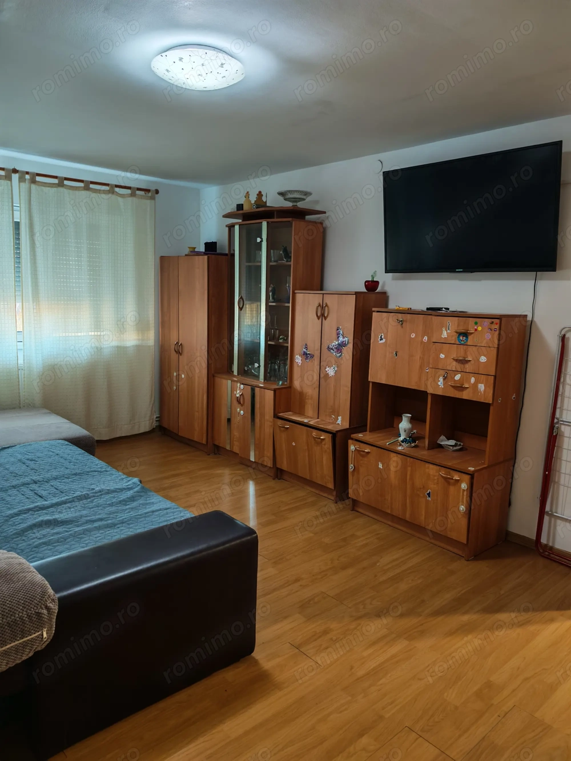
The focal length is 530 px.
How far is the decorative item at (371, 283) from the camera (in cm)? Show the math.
Endpoints: (374, 271), (374, 292)
True size: about 15.3 cm
Size in pixels = 292 - 271 = 21 px
Depth = focal length * true size / size in pixels = 530 * 15.3 / 21 = 386.1 cm
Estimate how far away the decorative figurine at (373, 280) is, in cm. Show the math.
Endpoints: (373, 271), (373, 292)
True size: about 15.3 cm
Size in pixels = 292 - 271 = 21 px
Depth = focal length * true size / size in pixels = 530 * 15.3 / 21 = 386.1 cm
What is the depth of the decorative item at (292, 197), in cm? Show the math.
Endpoints: (277, 194), (312, 194)
True size: about 27.5 cm
Size in pixels = 312 - 277 = 35 px
Depth = focal length * true size / size in pixels = 530 * 27.5 / 35 = 416.4 cm
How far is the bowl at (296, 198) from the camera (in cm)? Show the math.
Endpoints: (277, 194), (311, 195)
True size: about 27.3 cm
Size in pixels = sqrt((311 - 277)^2 + (195 - 194)^2) = 34 px
Depth = focal length * true size / size in pixels = 530 * 27.3 / 34 = 425.6 cm
